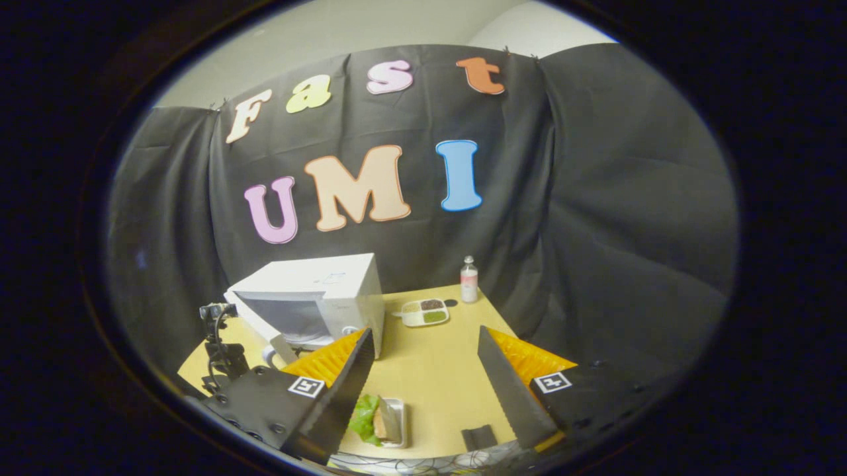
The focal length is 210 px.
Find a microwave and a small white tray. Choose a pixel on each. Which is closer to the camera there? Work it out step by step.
Microwave: pixel (310, 291), depth ~ 43.5 cm
Small white tray: pixel (413, 316), depth ~ 69.6 cm
Comparison: 43.5 < 69.6
Closer to the camera: microwave
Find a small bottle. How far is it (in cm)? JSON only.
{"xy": [468, 273], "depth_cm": 70.8}
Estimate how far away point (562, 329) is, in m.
0.760
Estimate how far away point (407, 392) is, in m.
0.378
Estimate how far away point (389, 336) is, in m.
0.605
